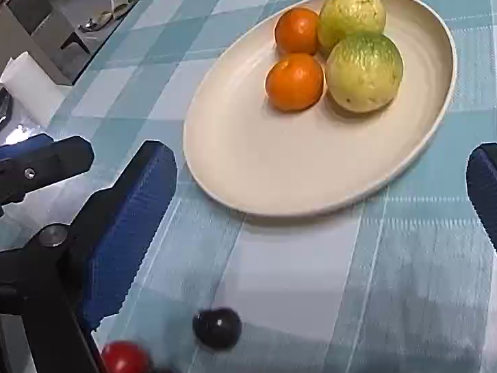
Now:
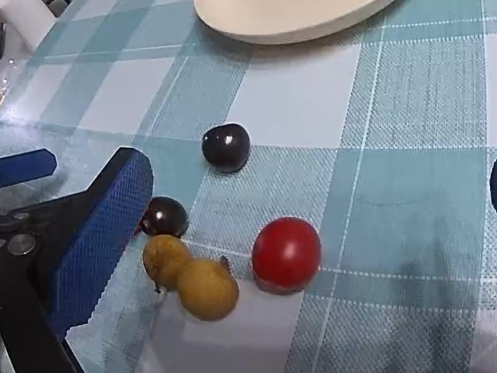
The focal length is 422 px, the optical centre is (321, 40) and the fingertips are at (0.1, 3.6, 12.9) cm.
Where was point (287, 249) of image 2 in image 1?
out of view
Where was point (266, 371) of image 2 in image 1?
out of view
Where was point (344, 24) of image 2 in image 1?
[343, 204]
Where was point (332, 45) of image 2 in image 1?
[331, 217]
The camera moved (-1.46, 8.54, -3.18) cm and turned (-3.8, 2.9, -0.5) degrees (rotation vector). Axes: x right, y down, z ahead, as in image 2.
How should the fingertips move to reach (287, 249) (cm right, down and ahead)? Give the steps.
Same point in image 1: out of view, so can't triangulate
Depth by eye ~ 16.0 cm
Right of the camera ~ -1.4 cm
Down from the camera ~ 8.7 cm
From the fingertips = (right, down, depth) - fingertips = (-1.4, 8.7, 16.0) - (0.1, 3.6, 12.9) = (-1.5, 5.1, 3.1) cm
If I closed now, would that point be between the fingertips? no
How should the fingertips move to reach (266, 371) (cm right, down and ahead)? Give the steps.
Same point in image 1: out of view, so can't triangulate
Depth by eye ~ 14.1 cm
Right of the camera ~ -2.4 cm
Down from the camera ~ 14.5 cm
From the fingertips = (right, down, depth) - fingertips = (-2.4, 14.5, 14.1) - (0.1, 3.6, 12.9) = (-2.5, 10.9, 1.2) cm
If I closed now, would that point be between the fingertips? no
